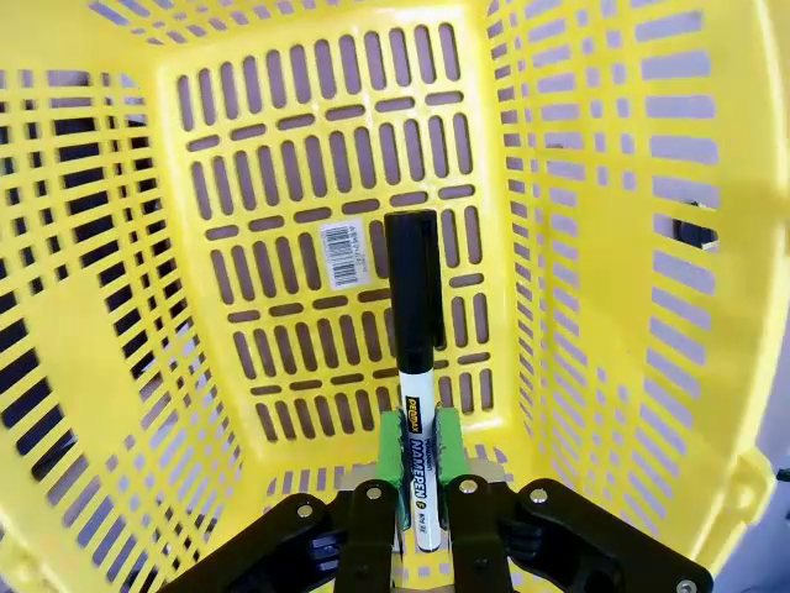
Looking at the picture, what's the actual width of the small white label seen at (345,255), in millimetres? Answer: 24 mm
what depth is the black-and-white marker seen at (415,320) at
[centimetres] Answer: 13 cm
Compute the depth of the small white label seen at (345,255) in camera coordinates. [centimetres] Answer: 26 cm
